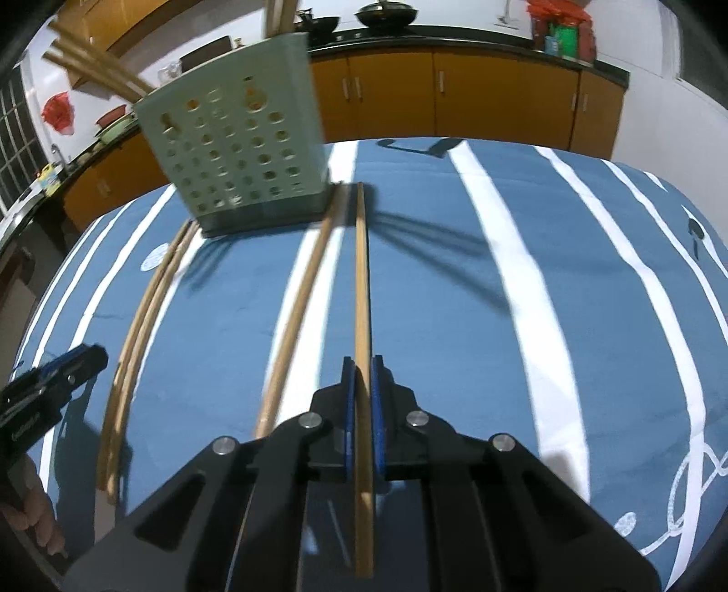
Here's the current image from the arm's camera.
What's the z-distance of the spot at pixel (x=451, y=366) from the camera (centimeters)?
Roughly 12.8 cm
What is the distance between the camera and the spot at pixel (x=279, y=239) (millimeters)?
Roughly 205 mm
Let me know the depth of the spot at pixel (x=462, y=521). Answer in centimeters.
Roughly 4.1 cm
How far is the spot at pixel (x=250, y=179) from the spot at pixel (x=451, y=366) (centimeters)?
Roughly 18.3 cm
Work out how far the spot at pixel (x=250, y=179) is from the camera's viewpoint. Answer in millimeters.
Roughly 183 mm
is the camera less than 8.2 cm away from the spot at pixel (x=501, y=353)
Nope
